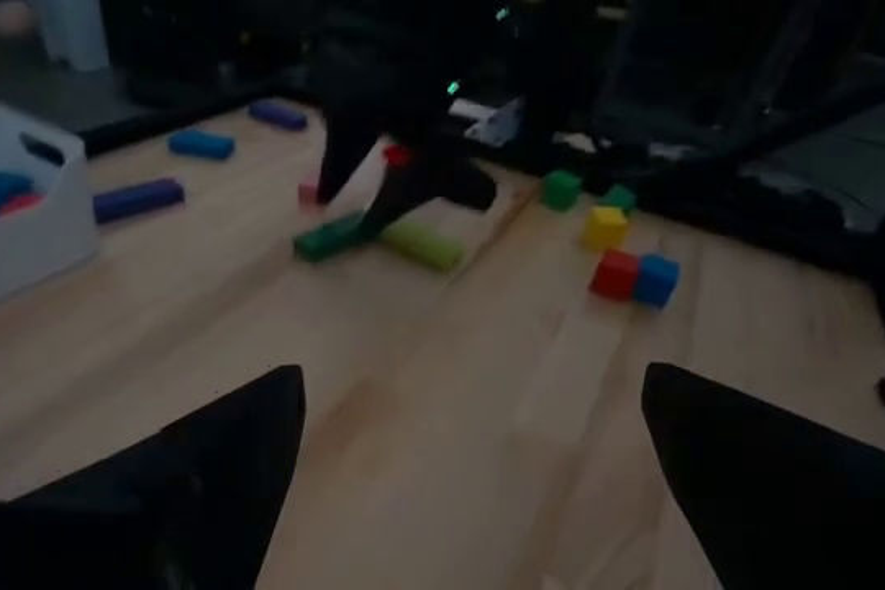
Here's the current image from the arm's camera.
Which is closer to the hand's fingertips, the yellow cube located at (608, 222) or the red cube located at (615, 277)? -> The red cube.
